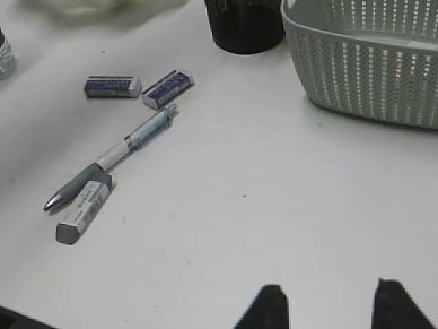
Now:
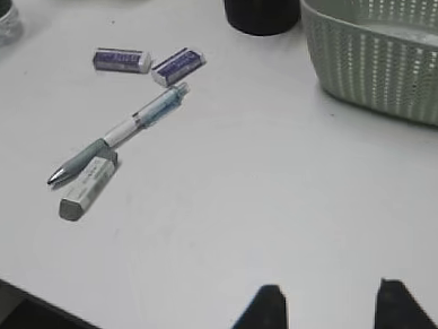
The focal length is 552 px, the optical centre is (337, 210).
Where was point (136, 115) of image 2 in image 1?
[127, 138]
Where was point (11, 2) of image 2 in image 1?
[4, 38]
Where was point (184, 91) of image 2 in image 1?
[174, 112]
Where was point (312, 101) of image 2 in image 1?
[299, 113]
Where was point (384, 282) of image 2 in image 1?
[381, 282]
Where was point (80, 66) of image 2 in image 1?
[73, 95]
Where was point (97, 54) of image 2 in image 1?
[88, 83]
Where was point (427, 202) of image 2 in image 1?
[418, 203]
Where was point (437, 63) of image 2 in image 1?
[418, 65]
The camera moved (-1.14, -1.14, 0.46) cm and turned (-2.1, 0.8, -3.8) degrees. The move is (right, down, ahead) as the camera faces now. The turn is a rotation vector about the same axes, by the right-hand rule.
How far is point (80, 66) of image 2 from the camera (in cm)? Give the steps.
Same point in image 1: (73, 95)
Lens distortion: small
Without the rotation = (73, 95) rotated by (2.1, -0.8, 3.8) degrees = (70, 55)
Disparity in y = 55 - 66 = -11 px
Pixels from centre = 55 - 210 = -155 px
Depth = (focal length * move down - pixels from centre * move ahead) / disparity = (552 * (-1.14) - (-155) * 0.46) / (-11) = (-629.28 - (-71.3)) / (-11) = -557.98 / (-11) = 50.7 cm
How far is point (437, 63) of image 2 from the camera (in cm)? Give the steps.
Same point in image 1: (418, 65)
Lens distortion: small
Without the rotation = (418, 65) rotated by (2.1, -0.8, 3.8) degrees = (421, 49)
Disparity in x = 421 - 437 = -16 px
Pixels from centre = 421 - 337 = 84 px
Depth = (focal length * move right - pixels from centre * move ahead) / disparity = (552 * (-1.14) - 84 * 0.46) / (-16) = (-629.28 - 38.64) / (-16) = -667.92 / (-16) = 41.7 cm
